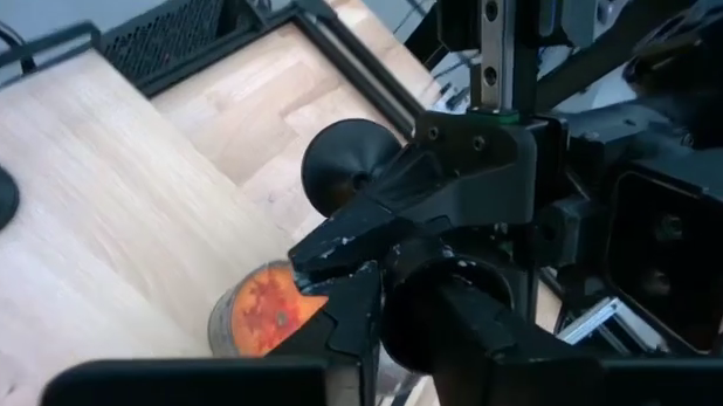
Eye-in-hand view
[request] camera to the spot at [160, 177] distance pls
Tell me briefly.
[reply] Approximately 31.9 cm.
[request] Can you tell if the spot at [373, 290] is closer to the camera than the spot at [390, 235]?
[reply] yes
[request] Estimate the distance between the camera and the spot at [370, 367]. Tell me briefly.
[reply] 7.0 cm, roughly.
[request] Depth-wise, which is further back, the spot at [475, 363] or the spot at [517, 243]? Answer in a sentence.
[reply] The spot at [517, 243] is more distant.
